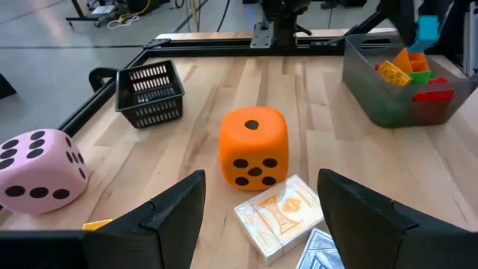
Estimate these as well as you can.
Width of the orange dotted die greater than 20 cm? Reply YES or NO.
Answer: NO
